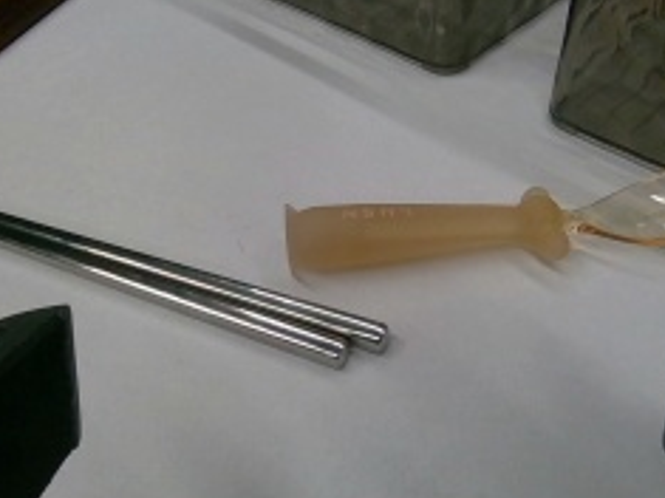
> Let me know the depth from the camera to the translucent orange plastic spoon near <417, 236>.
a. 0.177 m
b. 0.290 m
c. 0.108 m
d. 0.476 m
a.
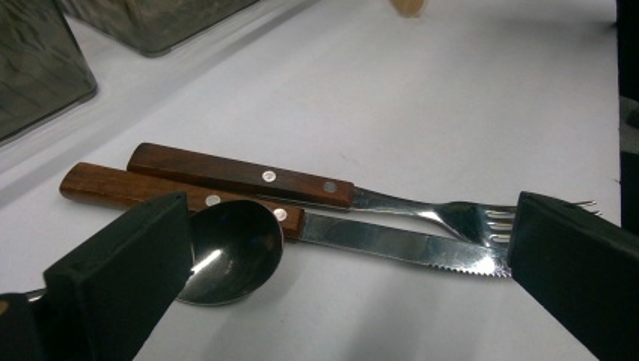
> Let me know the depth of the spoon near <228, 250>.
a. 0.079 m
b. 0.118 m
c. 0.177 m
b.
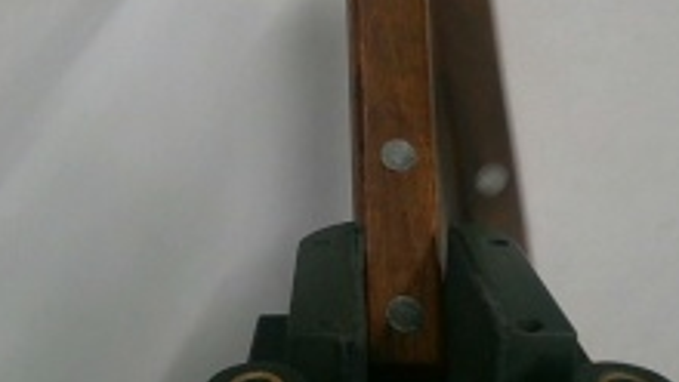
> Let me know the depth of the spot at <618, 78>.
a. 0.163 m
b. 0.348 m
a.
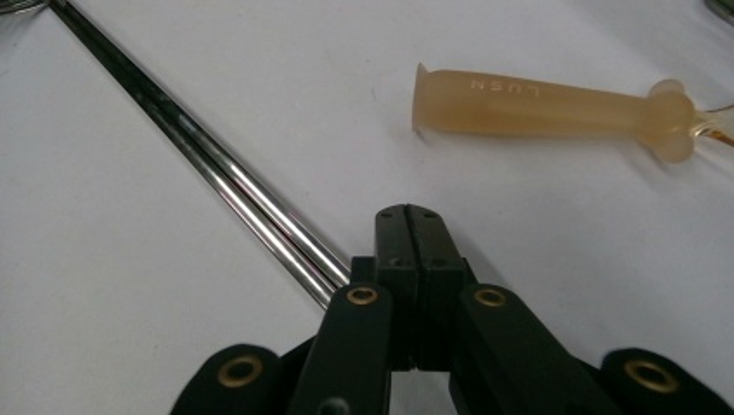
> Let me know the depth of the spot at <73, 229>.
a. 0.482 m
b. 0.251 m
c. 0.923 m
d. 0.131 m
d.
